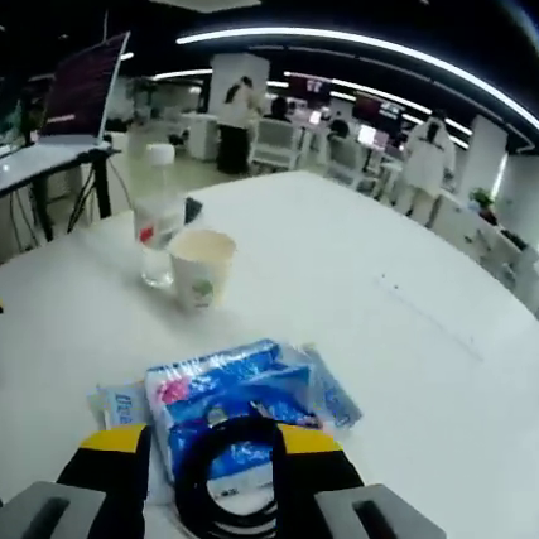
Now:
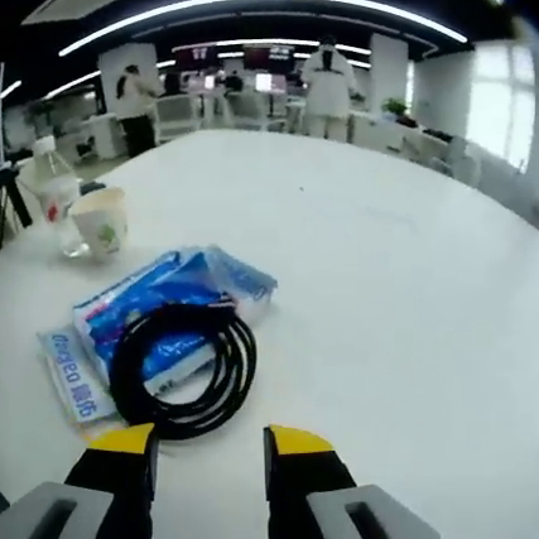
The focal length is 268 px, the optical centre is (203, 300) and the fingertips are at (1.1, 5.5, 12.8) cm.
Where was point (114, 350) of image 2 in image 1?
[189, 448]
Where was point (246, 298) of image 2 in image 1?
[329, 421]
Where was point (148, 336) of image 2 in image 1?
[224, 438]
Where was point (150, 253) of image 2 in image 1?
[241, 324]
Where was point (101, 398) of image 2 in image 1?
[158, 483]
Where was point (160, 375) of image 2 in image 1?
[225, 479]
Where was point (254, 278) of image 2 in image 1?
[342, 403]
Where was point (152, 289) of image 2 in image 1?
[243, 387]
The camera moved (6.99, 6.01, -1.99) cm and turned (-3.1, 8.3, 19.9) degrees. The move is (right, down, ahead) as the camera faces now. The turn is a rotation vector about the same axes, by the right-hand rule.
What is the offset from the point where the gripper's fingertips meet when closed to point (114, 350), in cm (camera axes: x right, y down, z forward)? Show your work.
Match in image 1: (189, 448)
Lens distortion: too large to triangulate
Depth ≈ 19.7 cm
Right of the camera ≈ -6.9 cm
Down from the camera ≈ 3.9 cm
Offset = (right, down, depth) − fingertips = (-6.9, 3.9, 19.7) − (1.1, 5.5, 12.8) = (-8.0, -1.6, 6.9) cm
Is that point where the fingertips would close? no
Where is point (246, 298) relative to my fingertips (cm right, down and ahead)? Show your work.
Match in image 1: (329, 421)
Lens distortion: too large to triangulate
Depth ≈ 23.6 cm
Right of the camera = (x − centre x) × depth / focal length = (246 − 203) × 23.6 / 268 = 3.8 cm
Down from the camera = (y − centre y) × depth / focal length = (298 − 300) × 23.6 / 268 = -0.2 cm
Offset = (right, down, depth) − fingertips = (3.8, -0.2, 23.6) − (1.1, 5.5, 12.8) = (2.7, -5.7, 10.8) cm
Is that point where the fingertips would close? no
